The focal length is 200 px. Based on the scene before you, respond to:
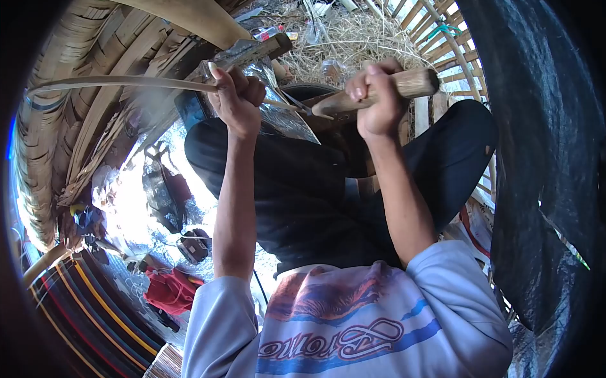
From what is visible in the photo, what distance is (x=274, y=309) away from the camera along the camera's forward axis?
0.244m

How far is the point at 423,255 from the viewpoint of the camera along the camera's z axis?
0.862ft

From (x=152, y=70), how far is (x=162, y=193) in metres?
0.366

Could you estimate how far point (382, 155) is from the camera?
0.247 metres

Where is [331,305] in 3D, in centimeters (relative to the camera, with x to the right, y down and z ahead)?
(3.8, 16.4, 23.8)

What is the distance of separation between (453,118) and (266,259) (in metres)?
0.599

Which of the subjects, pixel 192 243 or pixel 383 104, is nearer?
pixel 383 104

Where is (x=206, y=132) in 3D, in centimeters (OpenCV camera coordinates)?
(-18.7, -10.8, 33.5)

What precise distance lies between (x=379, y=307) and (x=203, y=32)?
57.9 cm

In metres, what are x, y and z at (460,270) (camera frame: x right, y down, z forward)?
(0.228, 0.122, 0.200)

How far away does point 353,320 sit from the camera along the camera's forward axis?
0.652 feet

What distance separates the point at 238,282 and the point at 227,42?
50.9 cm

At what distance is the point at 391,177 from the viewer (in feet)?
0.841

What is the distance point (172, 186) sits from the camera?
536 mm

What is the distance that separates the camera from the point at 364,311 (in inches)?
8.10

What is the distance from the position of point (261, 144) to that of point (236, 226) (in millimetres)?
229

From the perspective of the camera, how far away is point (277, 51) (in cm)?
42.3

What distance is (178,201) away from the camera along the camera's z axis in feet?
1.794

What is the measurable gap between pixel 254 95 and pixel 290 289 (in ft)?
0.968
